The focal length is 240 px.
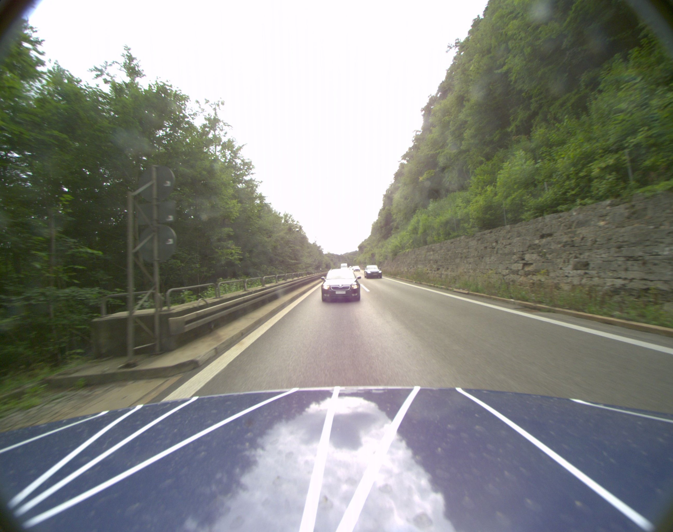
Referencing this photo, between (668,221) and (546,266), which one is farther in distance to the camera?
(546,266)

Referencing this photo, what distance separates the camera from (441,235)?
66.0ft

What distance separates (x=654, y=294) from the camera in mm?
5424

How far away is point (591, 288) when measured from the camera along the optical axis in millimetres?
6882

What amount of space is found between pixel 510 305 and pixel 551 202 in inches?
170

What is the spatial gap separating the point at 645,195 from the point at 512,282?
4.69 metres

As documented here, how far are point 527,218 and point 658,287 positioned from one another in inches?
220

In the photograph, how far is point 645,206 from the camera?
605 cm

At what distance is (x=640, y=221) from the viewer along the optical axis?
6060 millimetres

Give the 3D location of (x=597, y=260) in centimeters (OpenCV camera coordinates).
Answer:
(757, -24, 688)

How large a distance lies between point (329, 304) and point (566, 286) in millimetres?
8347

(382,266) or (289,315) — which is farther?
(382,266)

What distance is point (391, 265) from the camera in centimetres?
3744

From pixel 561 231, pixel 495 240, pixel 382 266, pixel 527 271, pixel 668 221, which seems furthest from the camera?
pixel 382 266

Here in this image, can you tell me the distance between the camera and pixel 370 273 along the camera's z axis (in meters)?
30.6

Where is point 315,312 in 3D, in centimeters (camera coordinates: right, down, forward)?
(-82, 163, 869)

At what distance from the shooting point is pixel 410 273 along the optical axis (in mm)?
25421

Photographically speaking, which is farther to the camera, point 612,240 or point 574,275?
point 574,275

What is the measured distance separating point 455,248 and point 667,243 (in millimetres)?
10561

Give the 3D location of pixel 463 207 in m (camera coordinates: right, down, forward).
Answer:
(8.58, -4.18, 16.09)

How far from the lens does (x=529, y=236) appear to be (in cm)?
968

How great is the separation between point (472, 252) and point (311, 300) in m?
9.67

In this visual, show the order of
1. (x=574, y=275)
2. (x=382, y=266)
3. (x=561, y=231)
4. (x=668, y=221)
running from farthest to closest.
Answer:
1. (x=382, y=266)
2. (x=561, y=231)
3. (x=574, y=275)
4. (x=668, y=221)
